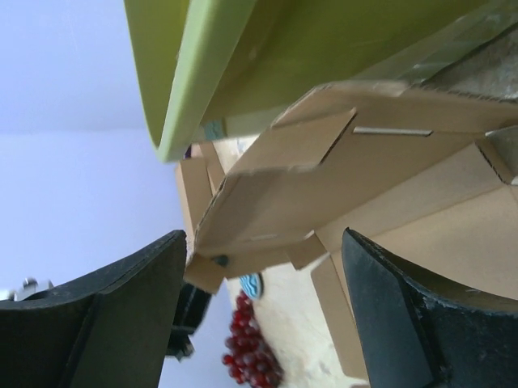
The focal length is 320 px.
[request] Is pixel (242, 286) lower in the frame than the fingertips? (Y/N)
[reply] Y.
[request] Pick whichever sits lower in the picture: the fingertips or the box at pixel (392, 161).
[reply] The fingertips.
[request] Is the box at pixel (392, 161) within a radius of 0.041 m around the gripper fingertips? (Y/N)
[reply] N.
